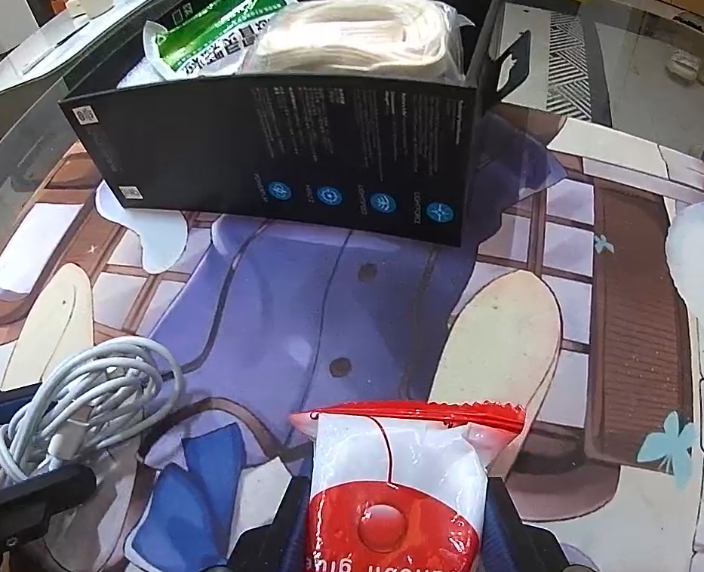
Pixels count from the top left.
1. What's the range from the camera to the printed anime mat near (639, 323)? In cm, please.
It's about 15.3 cm away.
